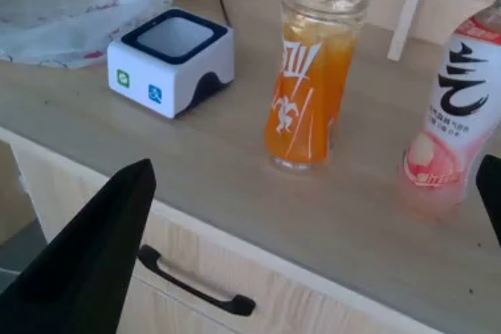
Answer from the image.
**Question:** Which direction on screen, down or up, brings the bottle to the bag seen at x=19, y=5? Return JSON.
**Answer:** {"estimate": "up"}

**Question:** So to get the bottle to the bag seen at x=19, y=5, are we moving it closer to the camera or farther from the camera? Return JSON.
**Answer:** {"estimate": "farther"}

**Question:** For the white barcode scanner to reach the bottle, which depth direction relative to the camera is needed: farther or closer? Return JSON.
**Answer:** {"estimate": "closer"}

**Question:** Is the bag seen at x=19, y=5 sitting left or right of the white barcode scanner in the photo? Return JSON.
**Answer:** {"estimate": "left"}

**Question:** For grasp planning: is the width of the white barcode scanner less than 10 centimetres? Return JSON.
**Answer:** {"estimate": false}

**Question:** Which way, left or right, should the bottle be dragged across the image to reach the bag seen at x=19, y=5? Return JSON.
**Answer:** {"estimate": "left"}

